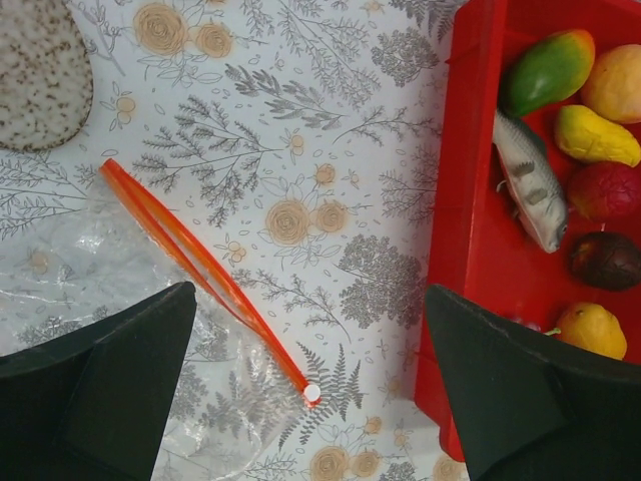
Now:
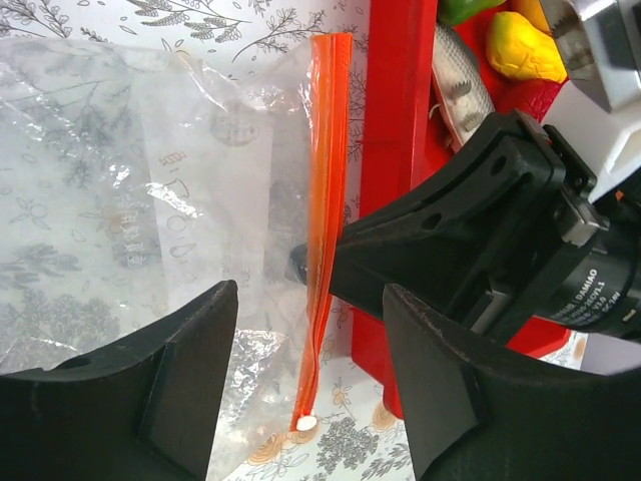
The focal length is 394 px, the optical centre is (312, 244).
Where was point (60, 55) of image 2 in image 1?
[220, 138]
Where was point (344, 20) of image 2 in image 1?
[422, 114]
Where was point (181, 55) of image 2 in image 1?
[297, 139]
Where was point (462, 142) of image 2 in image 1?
[527, 214]
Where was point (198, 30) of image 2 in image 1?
[310, 122]
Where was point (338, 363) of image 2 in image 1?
[401, 404]
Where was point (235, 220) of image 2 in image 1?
[323, 263]
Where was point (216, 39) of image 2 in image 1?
[323, 128]
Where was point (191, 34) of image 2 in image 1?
[305, 124]
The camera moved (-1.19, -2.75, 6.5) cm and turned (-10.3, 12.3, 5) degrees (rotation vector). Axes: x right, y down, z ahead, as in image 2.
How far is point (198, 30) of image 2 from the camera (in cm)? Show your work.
In image 1: (310, 122)
Lens distortion: small
Without the rotation = (310, 122) rotated by (10.3, -12.3, -5) degrees = (205, 38)
Shift in y = 38 - 30 = 8 px, too small to triangulate
Depth: about 25.0 cm
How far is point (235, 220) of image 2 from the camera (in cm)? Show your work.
In image 1: (323, 263)
Lens distortion: small
Without the rotation = (323, 263) rotated by (10.3, -12.3, -5) degrees = (236, 194)
Shift in y = 194 - 220 = -26 px
Pixels from centre = 194 - 244 = -50 px
Depth = (focal length * move down - pixels from centre * move ahead) / shift = (394 * (-2.75) - (-50) * 6.5) / (-26) = (-1083.5 - (-325)) / (-26) = -758.5 / (-26) = 29.2 cm
